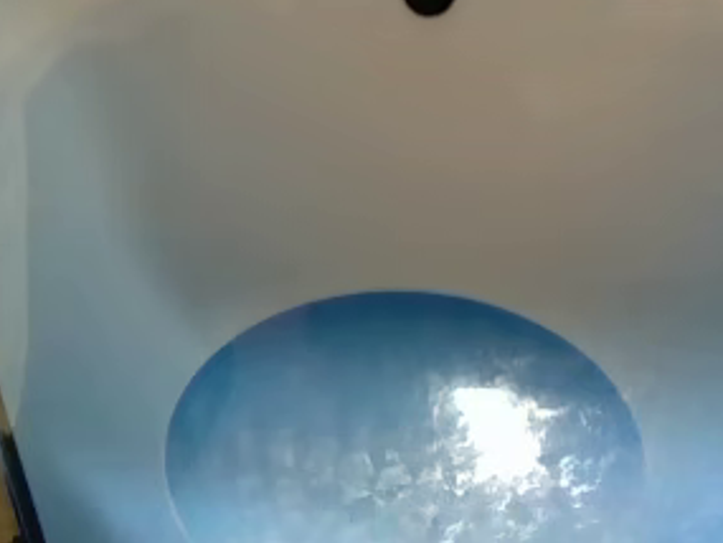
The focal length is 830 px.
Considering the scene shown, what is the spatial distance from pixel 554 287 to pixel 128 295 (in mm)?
33

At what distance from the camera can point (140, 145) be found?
0.060m

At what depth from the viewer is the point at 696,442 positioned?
70 mm

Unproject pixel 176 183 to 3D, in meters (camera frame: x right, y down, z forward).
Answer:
(-0.013, -0.006, 0.061)

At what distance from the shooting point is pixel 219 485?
74 mm

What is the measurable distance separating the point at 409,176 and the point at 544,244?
0.46 inches

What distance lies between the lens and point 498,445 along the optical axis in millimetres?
71

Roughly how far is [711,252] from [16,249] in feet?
0.176

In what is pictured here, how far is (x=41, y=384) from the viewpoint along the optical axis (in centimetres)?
7.1

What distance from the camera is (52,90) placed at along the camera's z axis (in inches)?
2.32

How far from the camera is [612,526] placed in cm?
7.5

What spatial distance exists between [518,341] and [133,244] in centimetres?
3.1

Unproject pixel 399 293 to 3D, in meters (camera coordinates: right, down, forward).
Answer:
(0.003, 0.002, 0.064)

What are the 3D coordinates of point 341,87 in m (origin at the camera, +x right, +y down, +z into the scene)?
(-0.001, -0.013, 0.057)

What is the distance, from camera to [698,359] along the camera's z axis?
66 millimetres

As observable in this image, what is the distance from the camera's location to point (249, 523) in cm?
7.6
